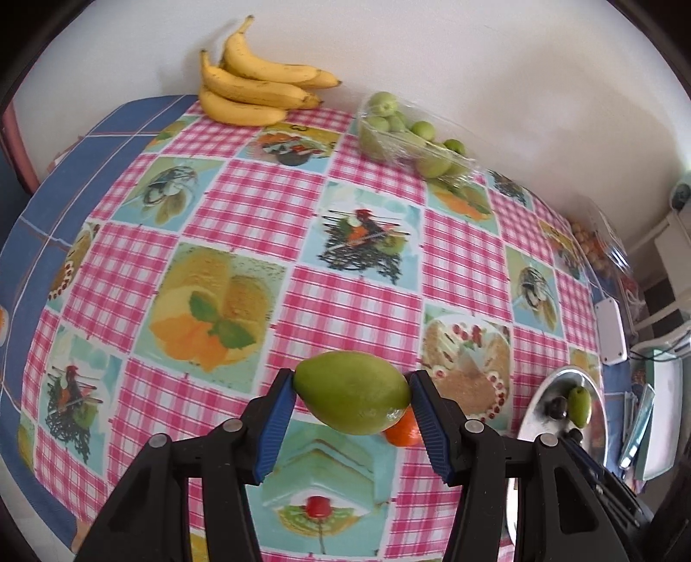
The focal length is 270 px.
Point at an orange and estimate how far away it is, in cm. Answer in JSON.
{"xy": [404, 430], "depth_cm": 16.7}
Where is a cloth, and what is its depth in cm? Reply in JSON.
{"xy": [345, 268], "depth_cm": 24.1}
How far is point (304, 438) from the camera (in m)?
0.18
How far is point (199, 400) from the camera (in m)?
0.17
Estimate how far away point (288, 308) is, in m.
0.21
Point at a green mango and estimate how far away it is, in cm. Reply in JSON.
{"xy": [352, 391], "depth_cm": 9.8}
